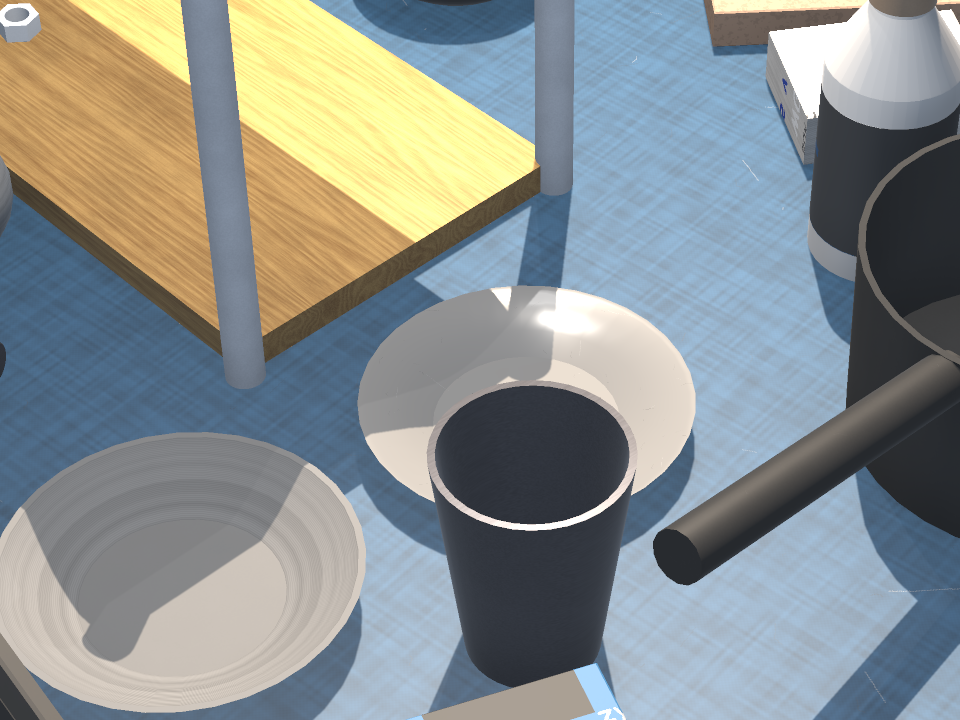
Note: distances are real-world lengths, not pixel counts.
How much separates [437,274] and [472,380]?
77 mm

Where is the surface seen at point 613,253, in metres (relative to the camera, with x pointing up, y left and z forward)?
(0.050, -0.062, 1.183)

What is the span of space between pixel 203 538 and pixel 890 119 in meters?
0.34

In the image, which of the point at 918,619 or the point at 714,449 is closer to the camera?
the point at 918,619

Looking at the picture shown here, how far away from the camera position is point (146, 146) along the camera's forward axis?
4.009 feet

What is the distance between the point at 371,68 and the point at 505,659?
0.39 m

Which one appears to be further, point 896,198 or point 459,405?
point 896,198

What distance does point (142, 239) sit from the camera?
1.17m

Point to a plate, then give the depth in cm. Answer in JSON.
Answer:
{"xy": [179, 572], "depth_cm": 103.7}

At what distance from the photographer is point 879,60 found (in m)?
1.09

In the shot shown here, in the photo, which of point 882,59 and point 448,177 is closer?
point 882,59

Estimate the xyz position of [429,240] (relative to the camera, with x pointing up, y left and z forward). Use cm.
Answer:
(5.5, 2.3, 117.4)

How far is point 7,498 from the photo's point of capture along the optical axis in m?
1.07

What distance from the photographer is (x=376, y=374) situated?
3.615 feet

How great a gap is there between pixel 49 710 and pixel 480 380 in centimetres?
39.6

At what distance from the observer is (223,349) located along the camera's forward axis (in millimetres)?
1111

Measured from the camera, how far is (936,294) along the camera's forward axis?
1.15 metres

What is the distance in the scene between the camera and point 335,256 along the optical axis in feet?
3.81

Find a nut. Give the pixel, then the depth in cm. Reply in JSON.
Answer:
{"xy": [19, 22], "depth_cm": 128.0}
